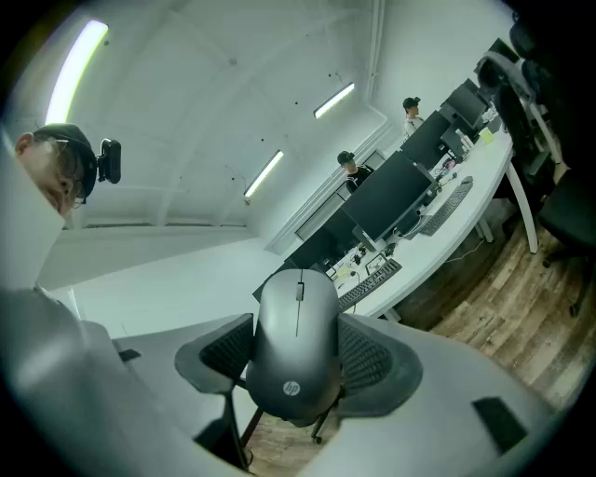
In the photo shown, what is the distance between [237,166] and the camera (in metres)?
2.72

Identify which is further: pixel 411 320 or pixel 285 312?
pixel 411 320

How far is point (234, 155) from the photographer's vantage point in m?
2.47

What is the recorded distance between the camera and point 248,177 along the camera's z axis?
3.17 m

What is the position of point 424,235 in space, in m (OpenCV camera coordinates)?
(0.688, -0.029, 0.602)

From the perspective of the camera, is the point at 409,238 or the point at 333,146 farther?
the point at 333,146

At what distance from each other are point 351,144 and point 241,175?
305.0cm

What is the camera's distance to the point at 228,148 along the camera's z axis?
2.27 metres

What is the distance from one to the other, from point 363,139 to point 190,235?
16.177 feet

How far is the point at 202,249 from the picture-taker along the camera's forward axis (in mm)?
2489

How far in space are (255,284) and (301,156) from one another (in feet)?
11.86

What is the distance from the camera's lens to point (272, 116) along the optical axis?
2298 millimetres

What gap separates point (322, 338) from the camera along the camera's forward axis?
90mm

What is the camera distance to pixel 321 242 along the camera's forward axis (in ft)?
4.67

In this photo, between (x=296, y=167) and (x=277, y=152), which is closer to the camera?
(x=277, y=152)

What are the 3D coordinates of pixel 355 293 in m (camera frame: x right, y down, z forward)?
(0.323, 0.294, 0.711)

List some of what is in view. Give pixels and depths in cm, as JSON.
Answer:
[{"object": "dark grey mouse", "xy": [296, 340], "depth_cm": 8.6}]

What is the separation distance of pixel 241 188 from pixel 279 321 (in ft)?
11.44
